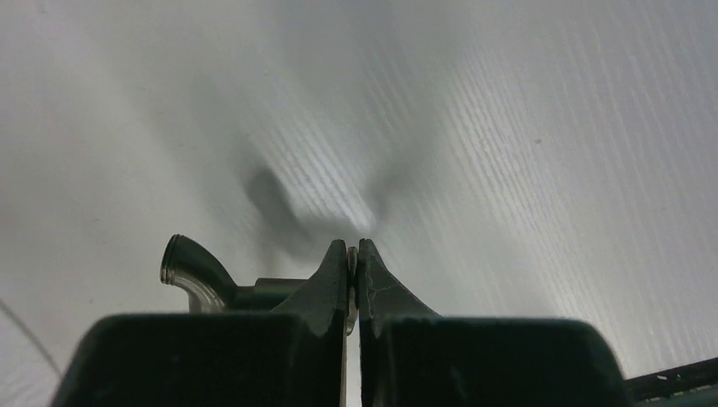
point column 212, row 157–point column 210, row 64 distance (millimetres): 43
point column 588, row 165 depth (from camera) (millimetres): 156
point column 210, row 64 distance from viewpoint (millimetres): 165
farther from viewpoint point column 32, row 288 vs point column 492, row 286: point column 32, row 288
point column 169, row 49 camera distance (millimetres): 166
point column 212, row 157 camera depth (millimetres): 182
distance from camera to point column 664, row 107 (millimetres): 144
